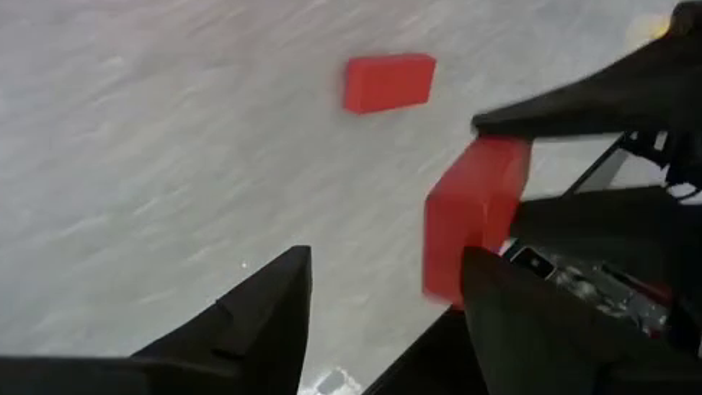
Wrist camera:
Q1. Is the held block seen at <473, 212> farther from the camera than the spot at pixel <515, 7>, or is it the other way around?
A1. My answer is the spot at pixel <515, 7>.

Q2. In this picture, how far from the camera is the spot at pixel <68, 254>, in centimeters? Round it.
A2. It's about 22 centimeters away.

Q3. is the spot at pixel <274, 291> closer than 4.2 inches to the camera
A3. Yes

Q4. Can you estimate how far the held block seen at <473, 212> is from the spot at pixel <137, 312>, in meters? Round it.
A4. My estimate is 0.22 meters.

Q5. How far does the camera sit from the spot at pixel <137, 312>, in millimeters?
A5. It's roughly 265 millimeters from the lens.

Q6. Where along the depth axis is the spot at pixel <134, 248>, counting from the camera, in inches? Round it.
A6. It's 10 inches away.

